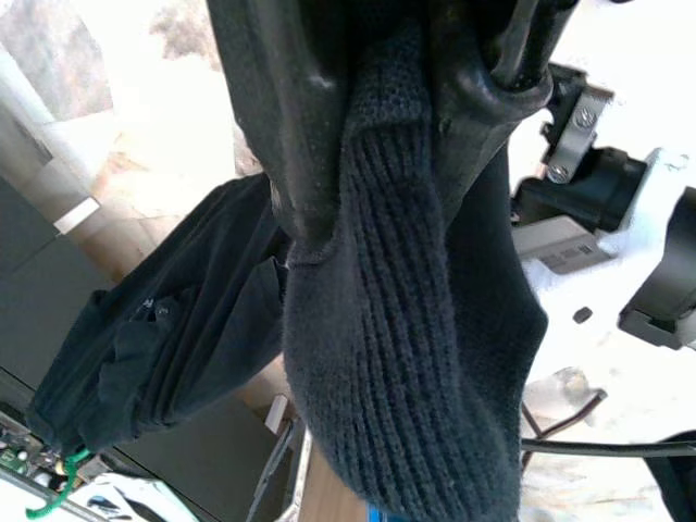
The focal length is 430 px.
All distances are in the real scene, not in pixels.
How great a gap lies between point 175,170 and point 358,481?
115.8 cm

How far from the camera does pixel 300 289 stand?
81 millimetres

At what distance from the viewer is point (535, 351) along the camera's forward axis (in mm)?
93

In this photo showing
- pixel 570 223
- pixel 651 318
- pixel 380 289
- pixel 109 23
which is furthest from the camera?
pixel 109 23

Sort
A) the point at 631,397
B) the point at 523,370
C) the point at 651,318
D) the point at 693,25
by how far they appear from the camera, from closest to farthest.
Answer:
the point at 523,370 → the point at 651,318 → the point at 693,25 → the point at 631,397

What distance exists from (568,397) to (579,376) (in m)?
0.100

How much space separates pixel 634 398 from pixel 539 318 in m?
1.414

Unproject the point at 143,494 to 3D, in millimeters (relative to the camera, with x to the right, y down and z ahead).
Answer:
(-488, 542, 1030)

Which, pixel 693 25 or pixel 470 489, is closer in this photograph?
pixel 470 489

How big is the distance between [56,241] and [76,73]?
1.294 feet

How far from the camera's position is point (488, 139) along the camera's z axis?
0.207ft

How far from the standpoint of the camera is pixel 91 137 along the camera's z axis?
3.577 ft

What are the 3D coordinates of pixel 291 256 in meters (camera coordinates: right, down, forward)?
(-0.011, -0.002, 0.085)

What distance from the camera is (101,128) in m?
1.067

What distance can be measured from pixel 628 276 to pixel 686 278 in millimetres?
44

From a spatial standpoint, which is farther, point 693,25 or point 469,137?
point 693,25

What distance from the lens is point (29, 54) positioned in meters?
0.987

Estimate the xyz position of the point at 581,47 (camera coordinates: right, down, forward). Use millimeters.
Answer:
(405, -382, 735)

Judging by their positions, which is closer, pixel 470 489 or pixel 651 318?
pixel 470 489

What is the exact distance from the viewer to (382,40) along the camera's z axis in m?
0.060

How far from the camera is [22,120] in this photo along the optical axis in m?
1.104

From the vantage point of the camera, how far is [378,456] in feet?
0.198

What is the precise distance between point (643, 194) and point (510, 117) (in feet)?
0.407
